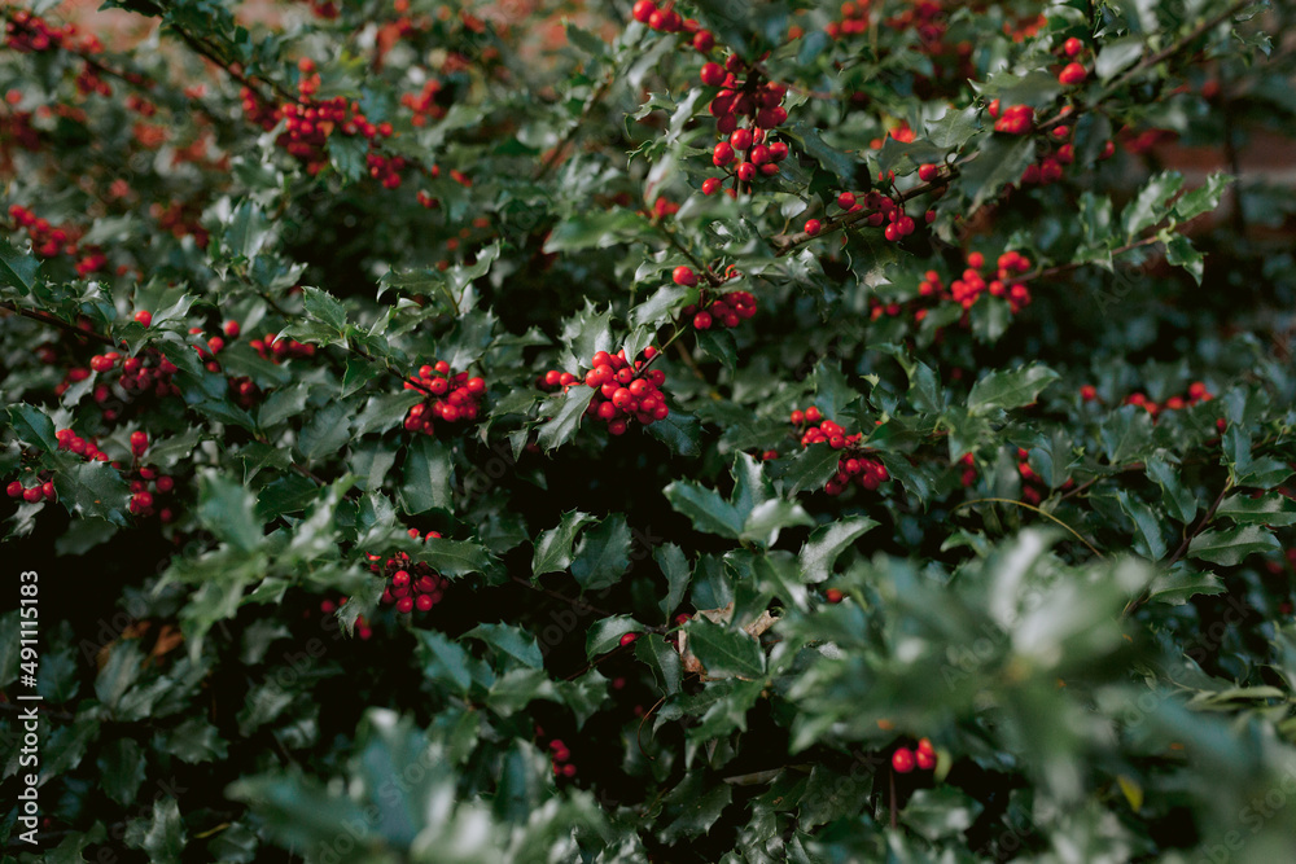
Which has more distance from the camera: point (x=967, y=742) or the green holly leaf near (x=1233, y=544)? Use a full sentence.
From the camera's viewpoint, the farther of the green holly leaf near (x=1233, y=544) and point (x=967, y=742) is the green holly leaf near (x=1233, y=544).

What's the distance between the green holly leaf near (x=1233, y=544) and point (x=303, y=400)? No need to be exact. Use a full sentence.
distance from the green holly leaf near (x=1233, y=544) to point (x=303, y=400) is roughly 48 centimeters

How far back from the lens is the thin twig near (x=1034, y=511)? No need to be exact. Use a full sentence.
The camera is separated from the thin twig near (x=1034, y=511) by 43 centimeters.

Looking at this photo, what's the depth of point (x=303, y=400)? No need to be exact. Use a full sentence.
Point (x=303, y=400) lies at roughly 45 centimeters from the camera.

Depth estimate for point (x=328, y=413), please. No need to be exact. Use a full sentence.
In this image, the depth of point (x=328, y=413) is roughly 45 centimeters.

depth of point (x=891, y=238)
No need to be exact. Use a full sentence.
The depth at point (x=891, y=238) is 40 centimeters.

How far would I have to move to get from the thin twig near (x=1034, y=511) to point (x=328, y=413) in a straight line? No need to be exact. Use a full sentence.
The actual distance between the thin twig near (x=1034, y=511) and point (x=328, y=413) is close to 39 centimeters.

